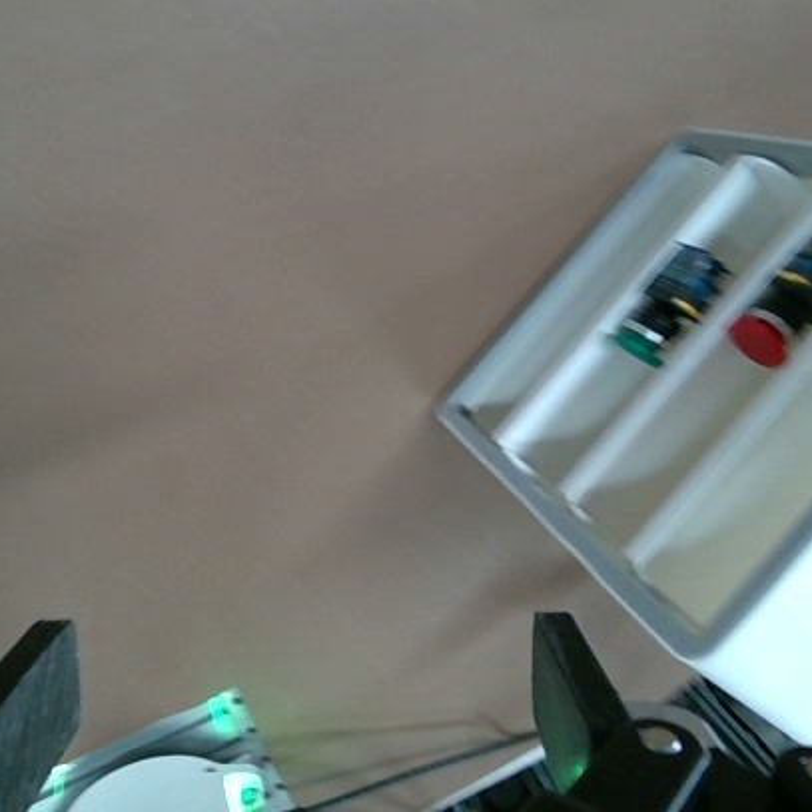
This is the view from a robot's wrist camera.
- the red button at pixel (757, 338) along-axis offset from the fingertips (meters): 0.28
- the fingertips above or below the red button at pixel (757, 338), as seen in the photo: below
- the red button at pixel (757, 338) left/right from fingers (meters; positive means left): -0.24
